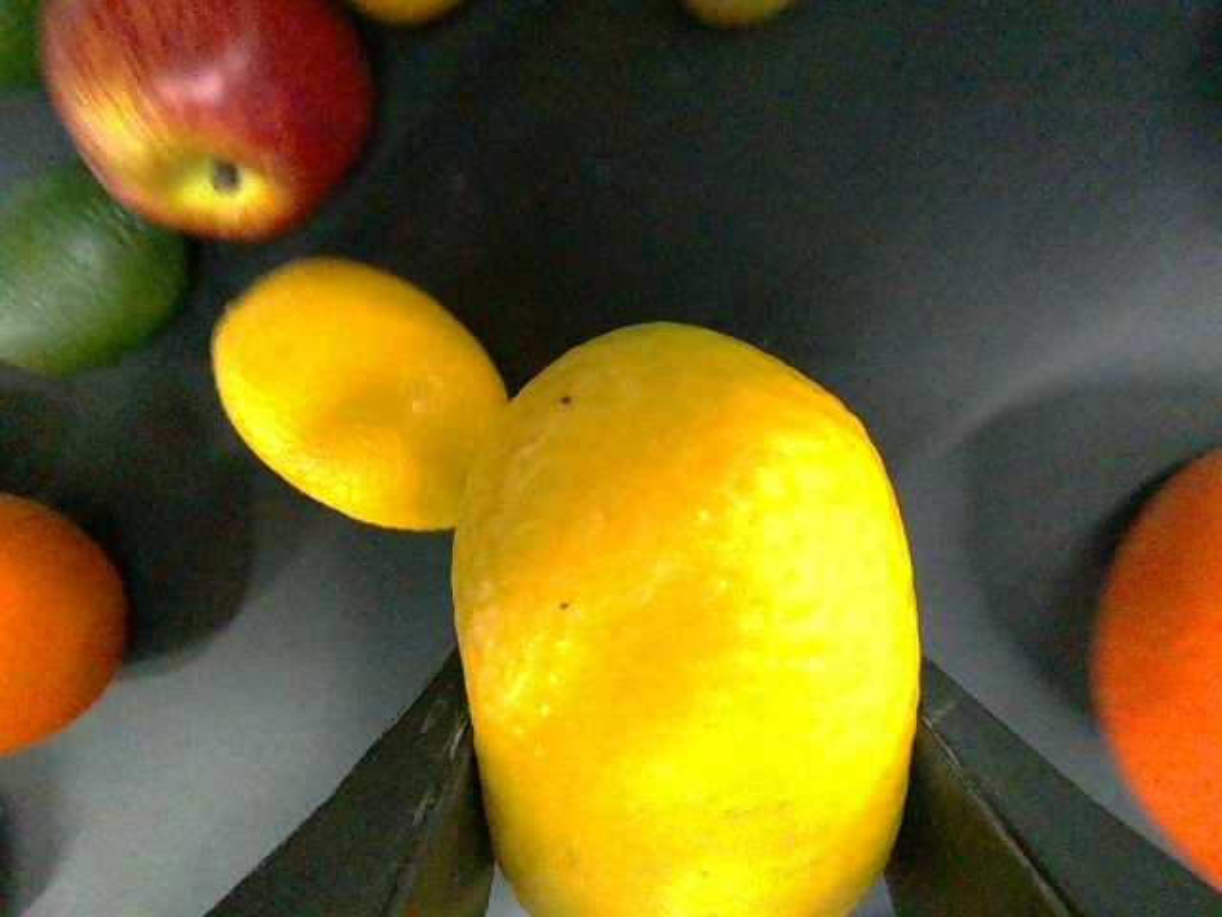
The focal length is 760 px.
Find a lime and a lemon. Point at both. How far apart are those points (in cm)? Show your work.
Lime: at (79, 268), depth ≈ 22.5 cm
Lemon: at (688, 631), depth ≈ 6.8 cm
Offset in the image plane ≈ 18.2 cm
Depth offset = 22.5 - 6.8 = 15.7 cm
Distance = √(offset in the image plane² + depth offset²) = √(18.2² + 15.7²) = 24.0 cm
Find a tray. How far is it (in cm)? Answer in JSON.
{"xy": [764, 172], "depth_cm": 20.6}
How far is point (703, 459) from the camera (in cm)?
7.1
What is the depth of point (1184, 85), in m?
0.176
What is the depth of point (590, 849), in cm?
7.1
